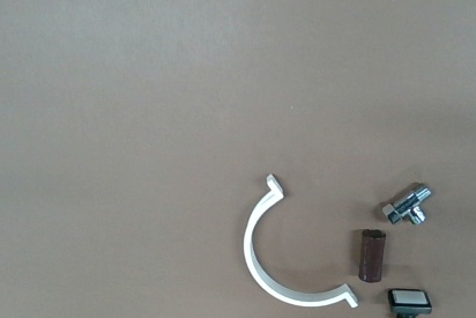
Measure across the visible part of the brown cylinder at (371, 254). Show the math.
Real size: about 6.5 cm
Edge pixels: (369, 281), (374, 230)
Size in the image = sqrt((374 - 369)^2 + (281 - 230)^2) = 51 px
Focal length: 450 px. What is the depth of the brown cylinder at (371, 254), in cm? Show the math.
Depth = focal length * real size / size in the image = 450 * 6.5 / 51 = 57.4 cm
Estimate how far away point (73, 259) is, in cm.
59.7
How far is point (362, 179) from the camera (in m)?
0.54
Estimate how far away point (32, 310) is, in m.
0.63
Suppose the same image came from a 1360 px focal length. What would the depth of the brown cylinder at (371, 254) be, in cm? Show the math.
Depth = focal length * real size / size in the image = 1360 * 6.5 / 51 = 173.3 cm
